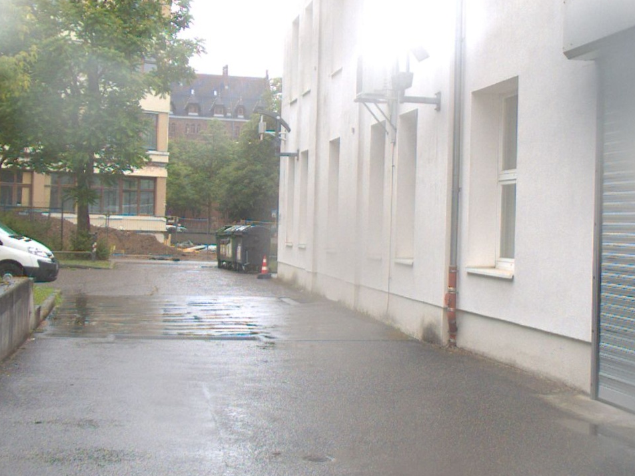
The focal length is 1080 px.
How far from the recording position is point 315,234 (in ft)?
80.7

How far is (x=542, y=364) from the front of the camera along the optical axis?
1201 cm

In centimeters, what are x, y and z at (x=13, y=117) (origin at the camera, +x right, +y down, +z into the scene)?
(-1087, -412, 3851)

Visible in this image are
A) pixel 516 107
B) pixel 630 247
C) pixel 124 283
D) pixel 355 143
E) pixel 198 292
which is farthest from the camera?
pixel 124 283

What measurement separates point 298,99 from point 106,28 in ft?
44.2

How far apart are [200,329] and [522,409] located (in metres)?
8.08

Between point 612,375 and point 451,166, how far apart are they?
527 cm

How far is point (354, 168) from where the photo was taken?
808 inches

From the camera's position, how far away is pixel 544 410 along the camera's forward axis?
9798 mm

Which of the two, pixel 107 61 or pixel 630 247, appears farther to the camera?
pixel 107 61

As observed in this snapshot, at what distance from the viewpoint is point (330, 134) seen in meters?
23.5

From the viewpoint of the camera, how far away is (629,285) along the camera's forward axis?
988 cm

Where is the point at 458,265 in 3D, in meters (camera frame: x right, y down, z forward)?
(1.94, 0.36, 14.76)

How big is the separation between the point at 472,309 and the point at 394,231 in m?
3.79

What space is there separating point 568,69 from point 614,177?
1572mm

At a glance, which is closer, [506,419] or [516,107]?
[506,419]

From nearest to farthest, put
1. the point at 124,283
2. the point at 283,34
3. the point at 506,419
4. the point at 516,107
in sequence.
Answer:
1. the point at 506,419
2. the point at 516,107
3. the point at 124,283
4. the point at 283,34

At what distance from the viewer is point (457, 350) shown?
47.7 ft

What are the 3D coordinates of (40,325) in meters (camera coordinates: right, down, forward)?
(-4.27, 1.28, 16.68)

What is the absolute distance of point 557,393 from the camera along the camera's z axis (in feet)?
35.2

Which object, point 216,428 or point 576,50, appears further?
point 576,50

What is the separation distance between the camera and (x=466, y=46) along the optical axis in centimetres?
1475

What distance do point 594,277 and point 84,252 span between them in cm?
3253
